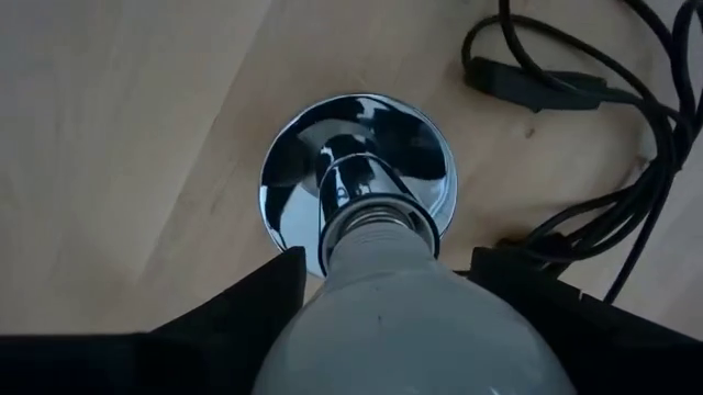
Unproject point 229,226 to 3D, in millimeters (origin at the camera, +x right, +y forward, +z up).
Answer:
(-67, 192, -15)

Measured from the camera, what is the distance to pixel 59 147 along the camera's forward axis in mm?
171

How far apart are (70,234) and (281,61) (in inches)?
5.60

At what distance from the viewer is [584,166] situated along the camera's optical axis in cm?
20.0

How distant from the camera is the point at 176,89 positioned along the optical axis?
0.169m

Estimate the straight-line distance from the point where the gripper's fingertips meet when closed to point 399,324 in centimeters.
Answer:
5.4

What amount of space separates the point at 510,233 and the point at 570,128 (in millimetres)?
66

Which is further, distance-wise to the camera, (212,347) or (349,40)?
(349,40)

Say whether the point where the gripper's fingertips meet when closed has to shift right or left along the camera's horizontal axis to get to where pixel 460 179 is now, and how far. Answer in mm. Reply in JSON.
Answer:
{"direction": "right", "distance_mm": 49}

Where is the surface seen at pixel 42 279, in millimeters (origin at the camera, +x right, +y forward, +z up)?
(-168, 190, -43)

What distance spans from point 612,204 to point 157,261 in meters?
0.264

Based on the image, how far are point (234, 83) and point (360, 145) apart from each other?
0.068 metres

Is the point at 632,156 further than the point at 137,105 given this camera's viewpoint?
Yes

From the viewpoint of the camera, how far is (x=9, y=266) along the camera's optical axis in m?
0.186

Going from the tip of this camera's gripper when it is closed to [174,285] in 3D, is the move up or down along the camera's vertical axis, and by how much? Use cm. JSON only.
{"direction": "down", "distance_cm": 3.0}

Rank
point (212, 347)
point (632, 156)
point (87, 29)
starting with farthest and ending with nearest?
point (632, 156), point (87, 29), point (212, 347)

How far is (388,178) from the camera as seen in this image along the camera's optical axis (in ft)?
0.483

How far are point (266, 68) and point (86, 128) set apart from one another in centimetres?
9.2

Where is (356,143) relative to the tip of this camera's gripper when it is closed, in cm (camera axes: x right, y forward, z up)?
(-0.9, 6.2, 4.5)

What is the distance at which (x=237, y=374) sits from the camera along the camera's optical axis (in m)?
0.060

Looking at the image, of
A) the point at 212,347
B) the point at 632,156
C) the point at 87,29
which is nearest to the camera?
the point at 212,347

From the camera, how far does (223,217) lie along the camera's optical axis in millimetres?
190

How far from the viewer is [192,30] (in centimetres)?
16.2

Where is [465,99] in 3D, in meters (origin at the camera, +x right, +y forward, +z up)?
(0.058, 0.183, 0.051)

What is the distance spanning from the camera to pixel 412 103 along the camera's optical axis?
0.594 ft

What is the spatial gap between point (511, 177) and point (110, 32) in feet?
0.695
